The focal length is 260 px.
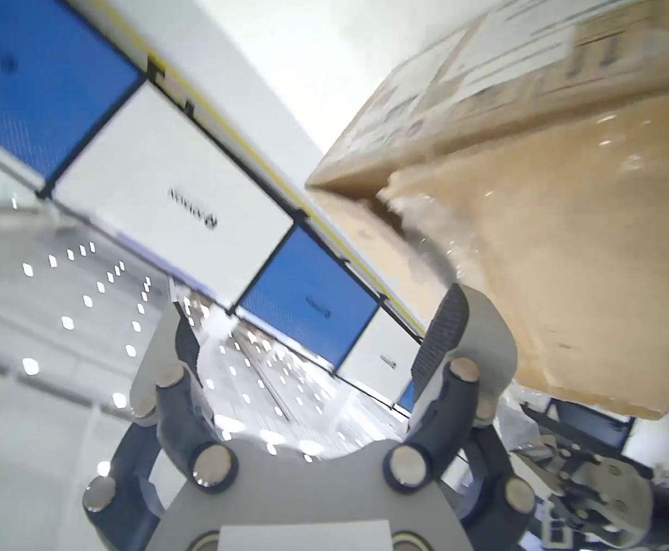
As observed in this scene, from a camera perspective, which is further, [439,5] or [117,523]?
[439,5]

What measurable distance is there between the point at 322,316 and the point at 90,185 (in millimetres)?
2102

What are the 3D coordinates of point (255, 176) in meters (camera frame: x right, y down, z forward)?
(-0.661, -0.793, 2.118)

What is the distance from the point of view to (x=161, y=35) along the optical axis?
4.242ft

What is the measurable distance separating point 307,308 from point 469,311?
99.16 inches

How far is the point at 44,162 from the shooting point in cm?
139.1

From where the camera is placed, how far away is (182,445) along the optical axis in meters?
0.065

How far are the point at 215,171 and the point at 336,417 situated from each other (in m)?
5.459

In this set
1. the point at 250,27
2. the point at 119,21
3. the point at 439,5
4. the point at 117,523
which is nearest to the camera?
the point at 117,523

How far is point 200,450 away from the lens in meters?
0.061

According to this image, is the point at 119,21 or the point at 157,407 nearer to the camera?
the point at 157,407

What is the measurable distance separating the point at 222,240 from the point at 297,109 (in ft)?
6.145

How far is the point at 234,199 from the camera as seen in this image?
2055 mm

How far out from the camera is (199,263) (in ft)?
6.517

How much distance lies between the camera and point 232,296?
7.089ft

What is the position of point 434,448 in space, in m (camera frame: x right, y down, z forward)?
(0.026, 0.045, 0.067)

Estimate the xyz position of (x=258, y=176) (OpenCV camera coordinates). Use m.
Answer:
(-0.640, -0.799, 2.124)

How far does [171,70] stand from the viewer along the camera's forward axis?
61.06 inches

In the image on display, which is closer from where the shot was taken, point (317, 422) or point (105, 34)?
point (105, 34)

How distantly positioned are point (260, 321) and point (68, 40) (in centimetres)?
235.6

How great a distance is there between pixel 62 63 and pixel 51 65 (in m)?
0.058

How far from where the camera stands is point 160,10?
1.130 metres

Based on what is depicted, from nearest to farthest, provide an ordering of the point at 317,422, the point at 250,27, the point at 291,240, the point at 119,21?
the point at 250,27, the point at 119,21, the point at 291,240, the point at 317,422
